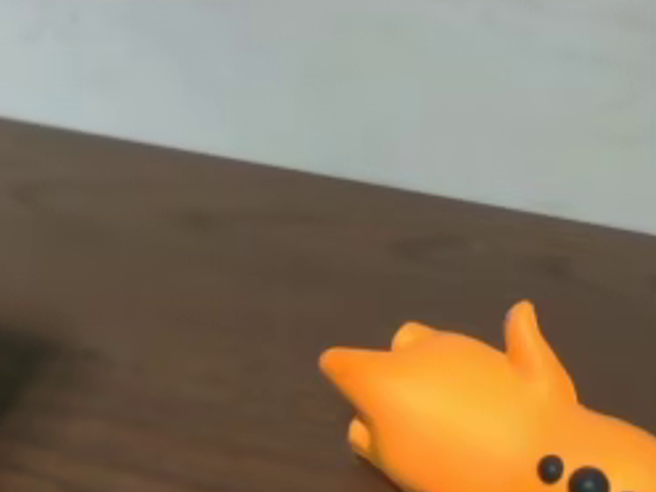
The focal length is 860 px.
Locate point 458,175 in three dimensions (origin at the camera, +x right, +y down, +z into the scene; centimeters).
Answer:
(9.5, -5.0, 61.6)

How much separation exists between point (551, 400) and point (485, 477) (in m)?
0.037

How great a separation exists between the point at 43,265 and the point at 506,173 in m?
0.316

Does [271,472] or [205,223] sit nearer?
[271,472]

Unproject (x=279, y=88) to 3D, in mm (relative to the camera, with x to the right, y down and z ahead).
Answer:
(-32, -108, 608)

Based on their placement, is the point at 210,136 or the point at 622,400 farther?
the point at 210,136

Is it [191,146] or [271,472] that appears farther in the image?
[191,146]

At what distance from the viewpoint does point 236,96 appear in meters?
0.614

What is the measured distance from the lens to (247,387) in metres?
0.400

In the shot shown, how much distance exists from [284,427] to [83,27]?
35.4 cm

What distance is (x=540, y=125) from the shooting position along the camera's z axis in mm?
591

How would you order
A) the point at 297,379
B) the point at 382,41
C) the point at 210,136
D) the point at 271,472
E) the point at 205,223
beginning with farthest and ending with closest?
the point at 210,136, the point at 382,41, the point at 205,223, the point at 297,379, the point at 271,472

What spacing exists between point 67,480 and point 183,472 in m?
0.044

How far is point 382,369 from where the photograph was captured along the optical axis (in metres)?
0.332

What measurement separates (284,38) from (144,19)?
9.5 cm

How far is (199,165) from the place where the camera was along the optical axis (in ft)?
2.012

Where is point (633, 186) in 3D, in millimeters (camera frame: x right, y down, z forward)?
(219, -43, 600)

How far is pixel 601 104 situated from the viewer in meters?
0.578

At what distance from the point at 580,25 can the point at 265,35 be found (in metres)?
0.209

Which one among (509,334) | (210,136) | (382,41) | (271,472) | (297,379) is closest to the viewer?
(509,334)

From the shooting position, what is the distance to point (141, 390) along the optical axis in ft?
1.279

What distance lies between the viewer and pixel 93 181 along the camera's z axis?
572 millimetres

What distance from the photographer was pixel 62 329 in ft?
1.395
